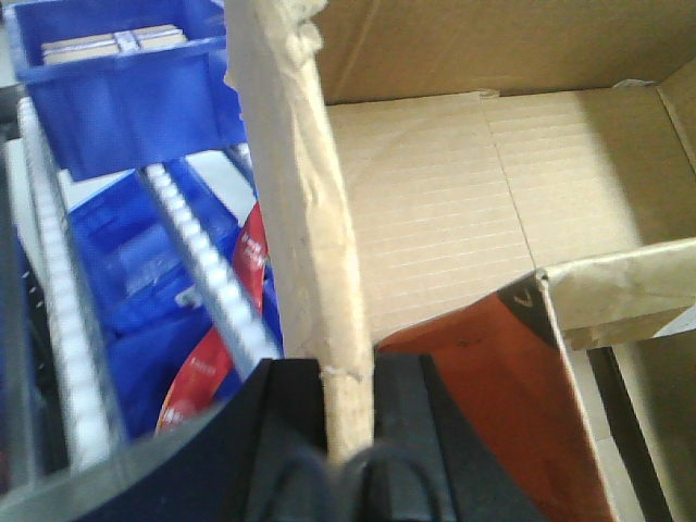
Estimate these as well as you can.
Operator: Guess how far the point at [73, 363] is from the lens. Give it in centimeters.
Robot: 49.8 centimeters
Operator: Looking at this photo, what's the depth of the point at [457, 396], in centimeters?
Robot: 23.3 centimeters
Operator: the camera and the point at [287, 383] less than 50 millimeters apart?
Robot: No
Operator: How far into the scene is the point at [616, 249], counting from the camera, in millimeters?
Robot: 342 millimeters
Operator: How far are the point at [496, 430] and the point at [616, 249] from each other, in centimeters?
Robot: 18.7 centimeters
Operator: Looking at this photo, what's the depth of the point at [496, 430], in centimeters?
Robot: 21.1 centimeters
